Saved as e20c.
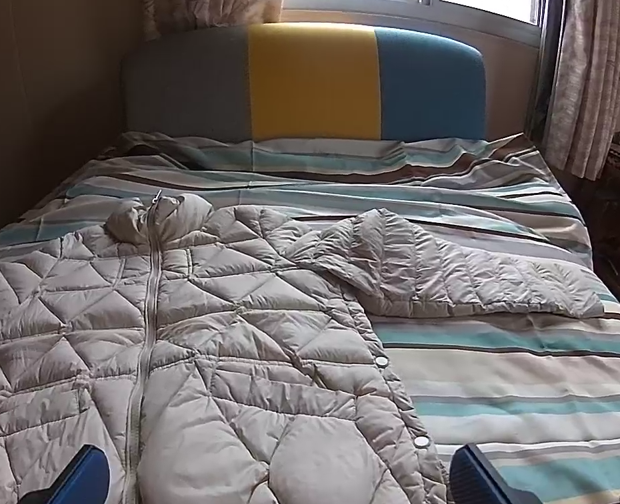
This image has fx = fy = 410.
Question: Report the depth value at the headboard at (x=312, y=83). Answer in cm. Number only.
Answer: 111.8

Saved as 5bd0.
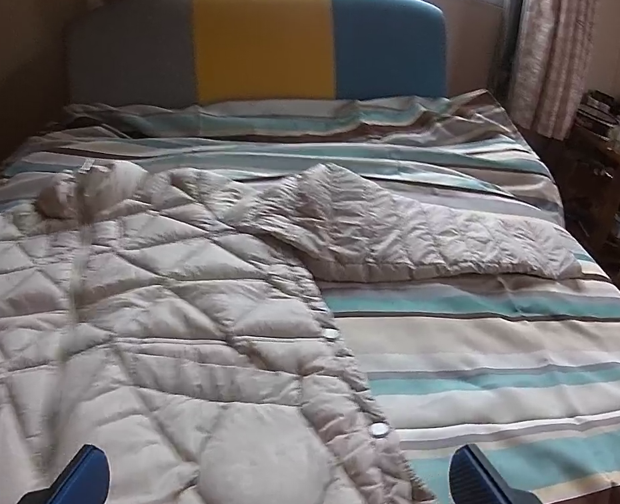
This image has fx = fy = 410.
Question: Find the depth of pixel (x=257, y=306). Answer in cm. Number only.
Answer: 36.0

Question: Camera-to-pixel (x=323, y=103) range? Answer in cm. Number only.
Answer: 111.1

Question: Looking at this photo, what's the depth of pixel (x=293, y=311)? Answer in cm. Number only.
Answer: 36.0

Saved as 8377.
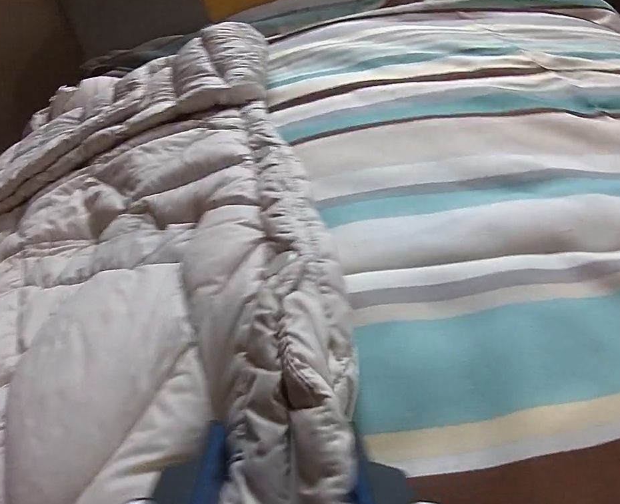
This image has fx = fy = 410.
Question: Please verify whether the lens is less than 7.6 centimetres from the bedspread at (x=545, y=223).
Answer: No.

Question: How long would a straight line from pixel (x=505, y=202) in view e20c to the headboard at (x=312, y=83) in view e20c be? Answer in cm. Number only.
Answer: 61.2

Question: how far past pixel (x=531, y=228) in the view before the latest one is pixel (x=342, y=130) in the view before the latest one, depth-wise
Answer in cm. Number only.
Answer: 51.0

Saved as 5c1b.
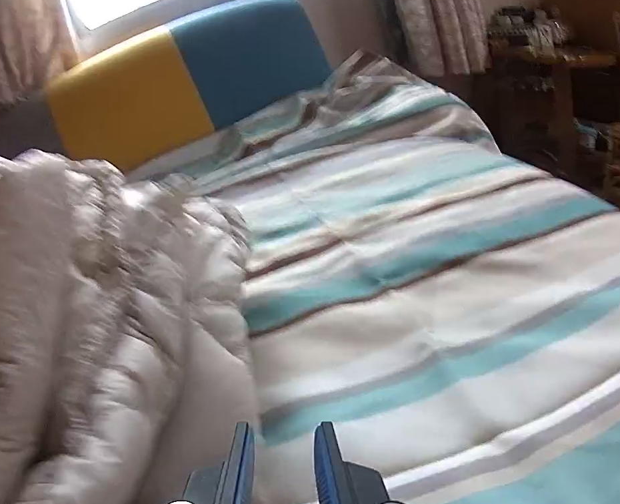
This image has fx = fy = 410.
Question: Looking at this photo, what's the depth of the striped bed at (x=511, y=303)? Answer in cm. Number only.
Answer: 24.4

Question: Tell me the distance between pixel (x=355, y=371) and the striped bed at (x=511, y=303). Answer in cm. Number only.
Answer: 11.2

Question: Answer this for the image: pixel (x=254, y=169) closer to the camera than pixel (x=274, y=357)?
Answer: No.

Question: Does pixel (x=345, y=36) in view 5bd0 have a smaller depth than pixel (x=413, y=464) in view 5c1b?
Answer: No.

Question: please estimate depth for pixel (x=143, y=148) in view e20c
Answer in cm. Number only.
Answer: 106.7

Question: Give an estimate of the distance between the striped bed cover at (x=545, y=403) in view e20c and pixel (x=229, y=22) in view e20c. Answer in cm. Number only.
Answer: 130.2

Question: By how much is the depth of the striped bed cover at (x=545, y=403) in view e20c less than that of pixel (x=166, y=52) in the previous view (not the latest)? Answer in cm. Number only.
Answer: 51.7

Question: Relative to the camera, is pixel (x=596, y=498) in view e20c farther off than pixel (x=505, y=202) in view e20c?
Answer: No.

